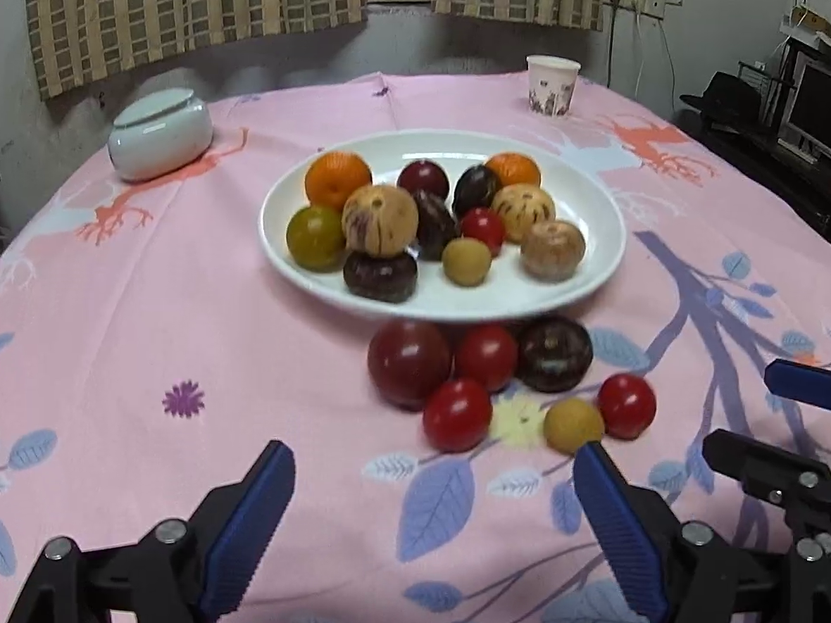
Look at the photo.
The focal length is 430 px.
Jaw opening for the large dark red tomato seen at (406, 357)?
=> roughly 3.7 centimetres
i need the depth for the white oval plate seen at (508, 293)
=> roughly 25.8 centimetres
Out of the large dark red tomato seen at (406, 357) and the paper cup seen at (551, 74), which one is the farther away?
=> the paper cup
